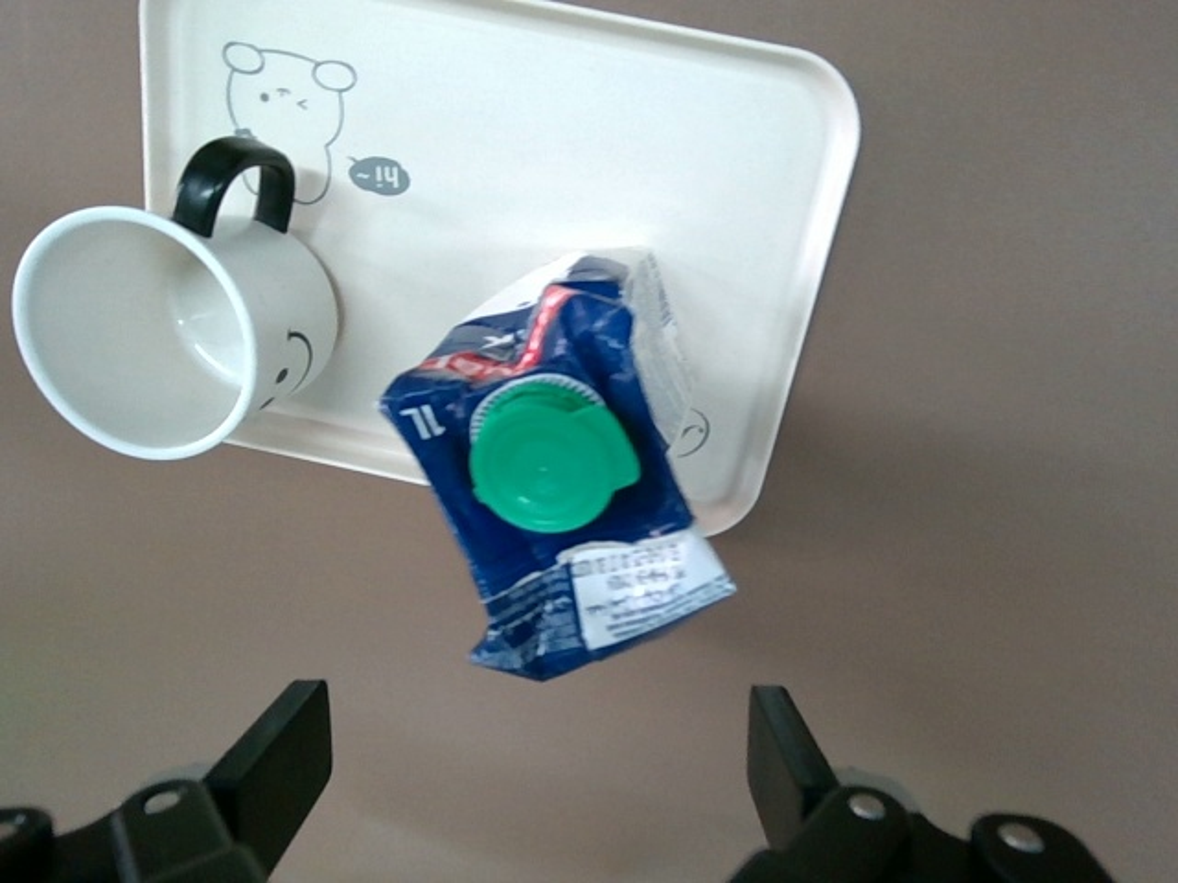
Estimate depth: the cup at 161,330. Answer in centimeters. approximately 33 centimeters
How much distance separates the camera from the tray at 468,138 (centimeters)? approximately 31 centimeters
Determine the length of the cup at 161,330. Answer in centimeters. approximately 12 centimeters
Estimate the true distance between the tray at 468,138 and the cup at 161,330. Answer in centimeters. approximately 17 centimeters
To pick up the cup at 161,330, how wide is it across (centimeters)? approximately 8 centimeters
